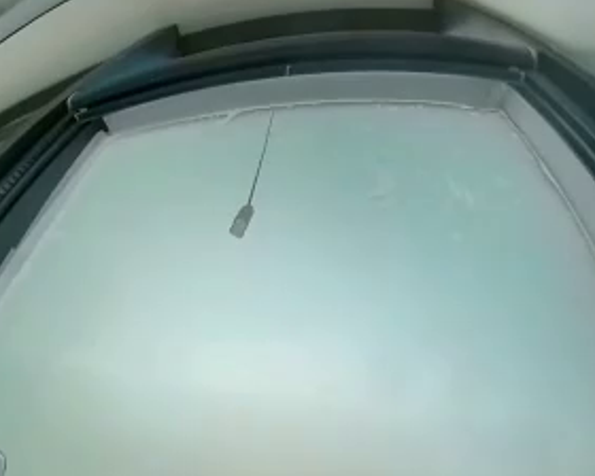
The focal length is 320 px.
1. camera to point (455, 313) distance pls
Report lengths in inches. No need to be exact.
About 10 in
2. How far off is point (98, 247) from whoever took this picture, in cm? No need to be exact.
About 36 cm
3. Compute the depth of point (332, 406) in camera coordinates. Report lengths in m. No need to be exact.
About 0.20 m
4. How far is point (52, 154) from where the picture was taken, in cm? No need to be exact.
About 49 cm
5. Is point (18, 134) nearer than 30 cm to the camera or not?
No
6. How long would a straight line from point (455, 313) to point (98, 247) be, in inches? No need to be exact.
About 15 in
